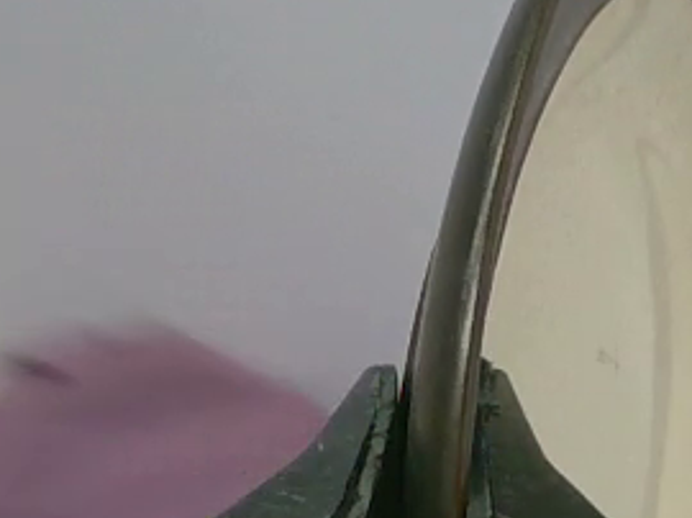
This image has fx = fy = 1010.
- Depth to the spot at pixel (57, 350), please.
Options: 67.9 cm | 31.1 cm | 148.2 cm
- 67.9 cm
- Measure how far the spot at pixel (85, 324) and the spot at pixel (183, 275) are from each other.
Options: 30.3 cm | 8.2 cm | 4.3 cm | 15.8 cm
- 8.2 cm
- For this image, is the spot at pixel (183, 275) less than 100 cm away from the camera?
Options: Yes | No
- Yes
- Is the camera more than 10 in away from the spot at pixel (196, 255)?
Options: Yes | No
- Yes
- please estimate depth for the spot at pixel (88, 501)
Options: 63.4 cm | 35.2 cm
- 63.4 cm
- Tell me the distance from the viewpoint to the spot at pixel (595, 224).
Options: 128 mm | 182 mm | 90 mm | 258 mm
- 182 mm
